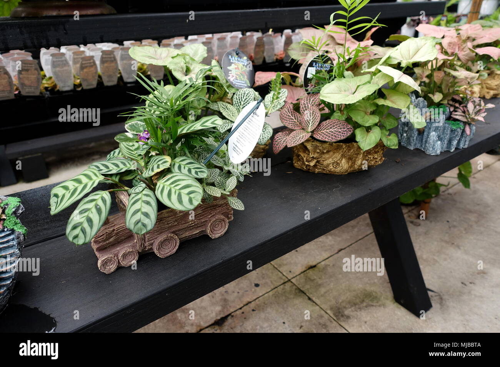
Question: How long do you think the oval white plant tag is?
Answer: about 4.4 in

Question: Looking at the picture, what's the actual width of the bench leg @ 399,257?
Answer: about 3.3 in

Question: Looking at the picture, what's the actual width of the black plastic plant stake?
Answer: about 0.2 in

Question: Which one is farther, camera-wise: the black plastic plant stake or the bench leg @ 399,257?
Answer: the bench leg

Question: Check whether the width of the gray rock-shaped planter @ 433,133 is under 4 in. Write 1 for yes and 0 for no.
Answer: 0

